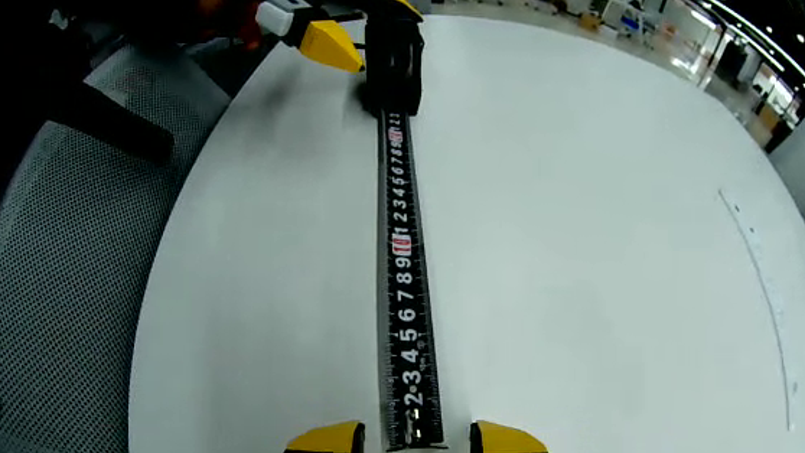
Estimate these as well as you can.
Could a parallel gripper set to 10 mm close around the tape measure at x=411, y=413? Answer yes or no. No.
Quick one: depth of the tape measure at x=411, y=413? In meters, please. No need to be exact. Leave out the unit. 0.12
